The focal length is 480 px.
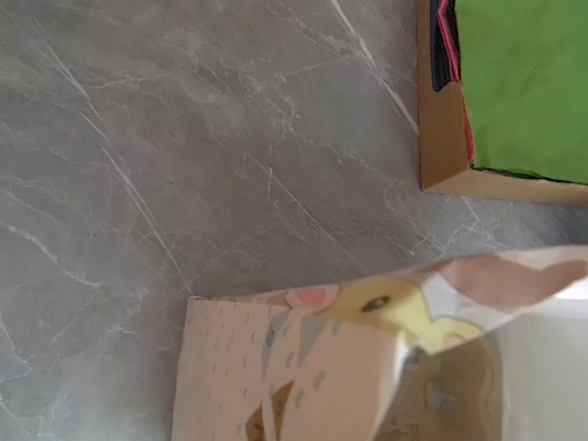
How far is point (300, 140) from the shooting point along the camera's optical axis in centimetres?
35.9

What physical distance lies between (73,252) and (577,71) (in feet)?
1.308

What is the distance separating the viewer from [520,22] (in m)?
0.382

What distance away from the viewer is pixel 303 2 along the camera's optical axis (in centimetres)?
38.0

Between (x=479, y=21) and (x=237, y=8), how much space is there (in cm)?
18.0

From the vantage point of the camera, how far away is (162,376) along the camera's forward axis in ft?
0.988

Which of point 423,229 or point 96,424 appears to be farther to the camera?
point 423,229

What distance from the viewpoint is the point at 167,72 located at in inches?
13.26

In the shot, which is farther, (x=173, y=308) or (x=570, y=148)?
(x=570, y=148)

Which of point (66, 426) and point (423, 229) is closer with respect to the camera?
point (66, 426)

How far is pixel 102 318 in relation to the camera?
0.296 meters

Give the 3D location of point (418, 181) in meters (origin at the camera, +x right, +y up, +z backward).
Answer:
(0.099, 0.028, -0.385)

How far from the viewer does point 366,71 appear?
387 millimetres

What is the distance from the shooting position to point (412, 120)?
393 millimetres

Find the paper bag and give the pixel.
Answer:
[253, 401]

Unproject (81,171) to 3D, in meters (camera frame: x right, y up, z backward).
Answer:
(-0.136, 0.028, -0.308)

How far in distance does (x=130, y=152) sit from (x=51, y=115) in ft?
0.168

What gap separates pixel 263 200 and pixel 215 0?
0.460ft
